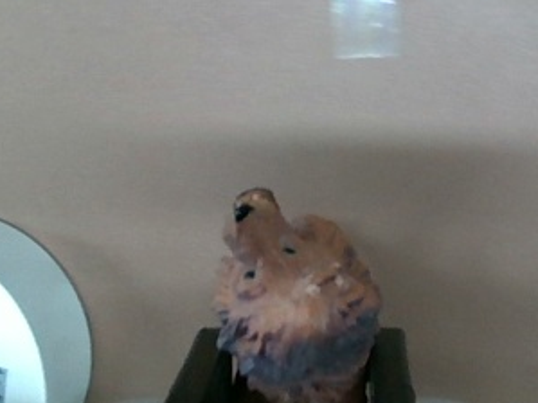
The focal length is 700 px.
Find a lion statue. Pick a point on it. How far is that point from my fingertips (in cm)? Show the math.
Where the fingertips would meet: at (298, 370), depth ≈ 16.4 cm
Lion statue: at (295, 297), depth ≈ 12.9 cm
Forward = object depth - fingertip depth = 12.9 - 16.4 = -3.5 cm
Right of the fingertips ≈ 0.2 cm
Down from the fingertips ≈ -2.7 cm
Straight-line distance = sqrt(forward^2 + right^2 + down^2) = sqrt((-3.5)^2 + 0.2^2 + (-2.7)^2) = 4.4 cm
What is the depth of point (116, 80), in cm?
28.0
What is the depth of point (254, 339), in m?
0.129
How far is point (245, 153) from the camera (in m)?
0.277
